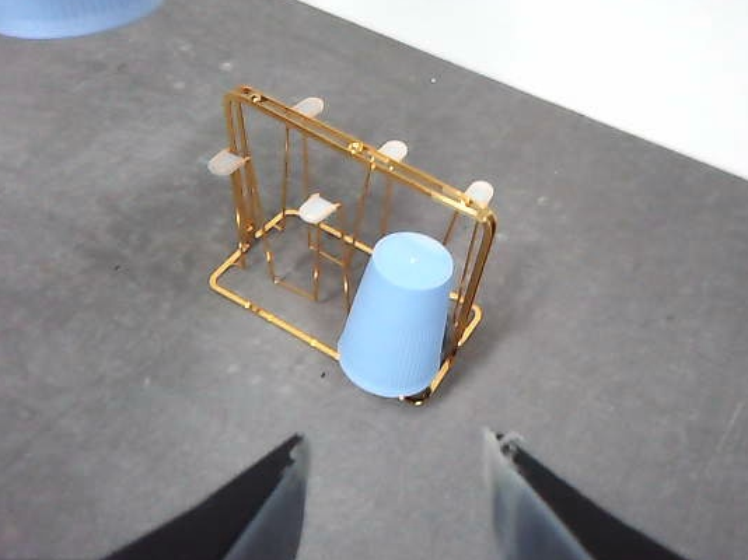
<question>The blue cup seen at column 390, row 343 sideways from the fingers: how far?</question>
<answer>0.012 m left</answer>
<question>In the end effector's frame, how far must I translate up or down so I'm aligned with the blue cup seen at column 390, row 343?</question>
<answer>0.090 m down</answer>
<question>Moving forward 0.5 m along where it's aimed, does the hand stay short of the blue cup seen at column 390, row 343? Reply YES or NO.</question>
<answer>NO</answer>
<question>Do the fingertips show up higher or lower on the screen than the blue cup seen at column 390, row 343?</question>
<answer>lower</answer>
